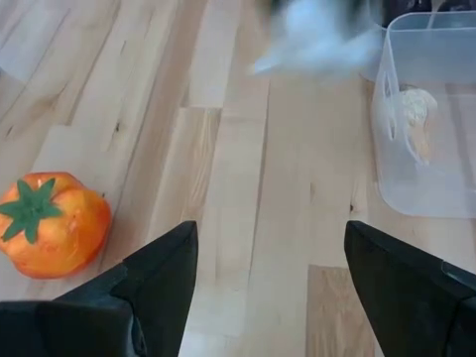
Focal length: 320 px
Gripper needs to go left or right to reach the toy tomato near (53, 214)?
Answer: left
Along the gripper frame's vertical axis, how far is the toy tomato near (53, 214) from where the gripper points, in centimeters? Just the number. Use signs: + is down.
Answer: 3.9
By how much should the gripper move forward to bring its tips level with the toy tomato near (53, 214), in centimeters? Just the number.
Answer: 9.8
